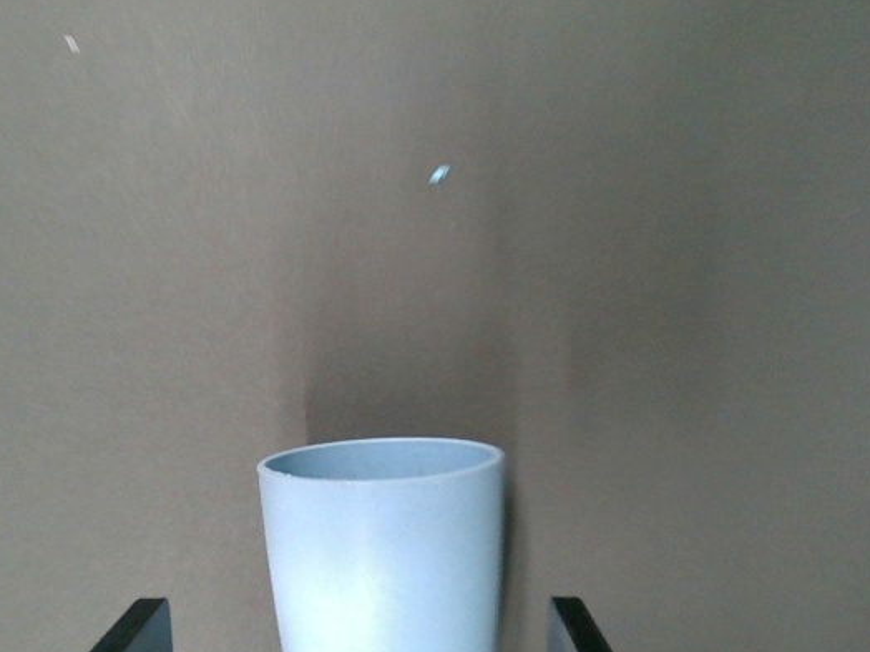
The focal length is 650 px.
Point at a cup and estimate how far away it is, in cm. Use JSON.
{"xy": [382, 528], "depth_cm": 17.0}
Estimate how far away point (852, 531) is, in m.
0.256
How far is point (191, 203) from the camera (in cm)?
25.2
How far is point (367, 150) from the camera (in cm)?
25.5
